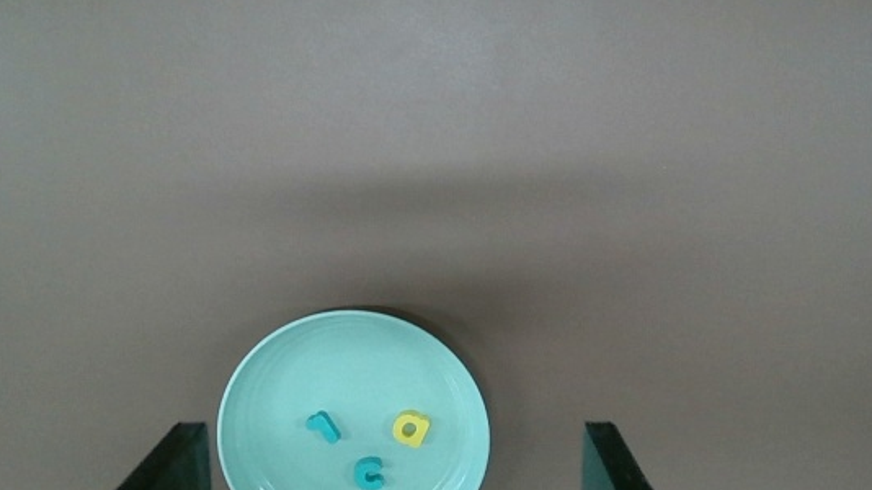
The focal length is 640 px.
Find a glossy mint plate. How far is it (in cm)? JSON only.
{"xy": [314, 400], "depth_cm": 47.5}
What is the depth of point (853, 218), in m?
0.460
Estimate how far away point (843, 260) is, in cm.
46.5
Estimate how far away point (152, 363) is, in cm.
47.7
